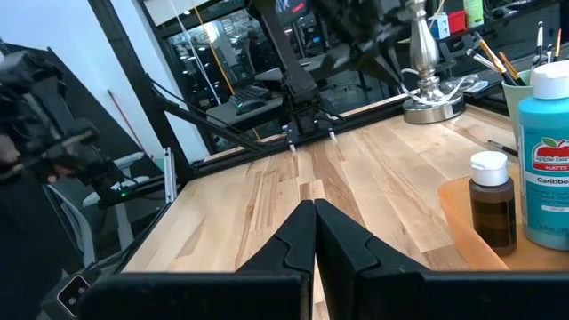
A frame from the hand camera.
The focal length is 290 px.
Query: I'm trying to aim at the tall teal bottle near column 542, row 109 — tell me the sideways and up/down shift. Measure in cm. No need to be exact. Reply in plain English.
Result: The gripper is lined up with the tall teal bottle near column 542, row 109 once it moves 18 cm to the right and 1 cm up.
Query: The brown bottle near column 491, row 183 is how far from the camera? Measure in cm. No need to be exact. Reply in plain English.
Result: From the lens, the brown bottle near column 491, row 183 is about 25 cm away.
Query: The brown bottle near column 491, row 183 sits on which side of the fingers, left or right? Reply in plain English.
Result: Relative to my fingers, the brown bottle near column 491, row 183 is on my right.
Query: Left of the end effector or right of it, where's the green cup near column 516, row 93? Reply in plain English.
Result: Relative to my fingers, the green cup near column 516, row 93 is on my right.
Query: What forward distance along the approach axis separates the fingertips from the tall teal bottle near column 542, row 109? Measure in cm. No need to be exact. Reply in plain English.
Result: The remaining forward travel before the fingers are even with the tall teal bottle near column 542, row 109 is 12 cm.
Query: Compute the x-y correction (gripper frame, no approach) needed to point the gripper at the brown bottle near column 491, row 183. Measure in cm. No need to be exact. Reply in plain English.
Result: To line the gripper up with the brown bottle near column 491, row 183 in its own frame, it should move 16 cm to the right and 5 cm down.
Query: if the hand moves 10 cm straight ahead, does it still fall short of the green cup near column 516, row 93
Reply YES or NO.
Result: YES
